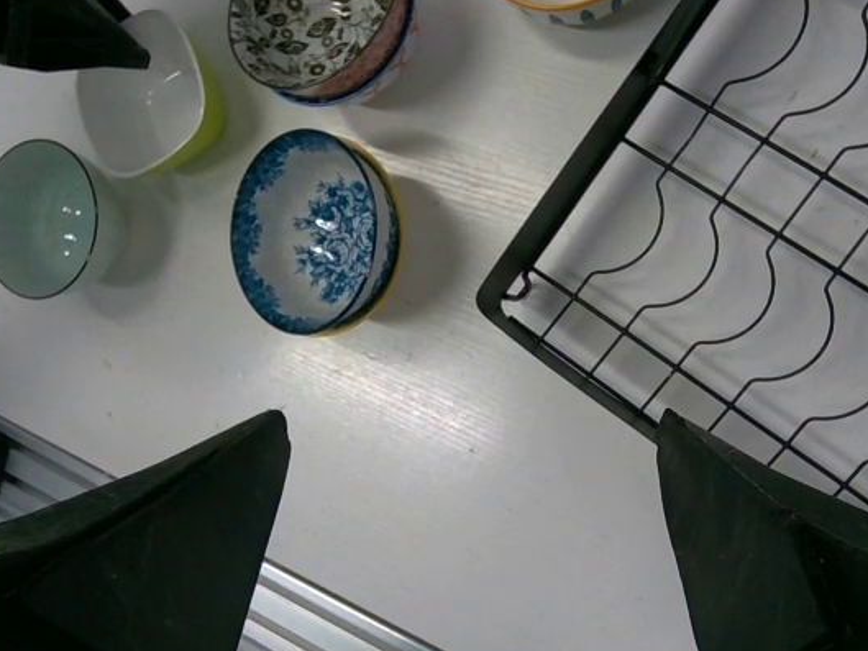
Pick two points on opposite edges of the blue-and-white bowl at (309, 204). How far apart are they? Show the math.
Real size ≈ 11.7 cm
Edges: (297, 334), (319, 131)
Size in pixels = √((319 − 297)² + (334 − 131)²) = 204 px
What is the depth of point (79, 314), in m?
0.517
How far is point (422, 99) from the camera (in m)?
0.423
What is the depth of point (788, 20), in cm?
35.3
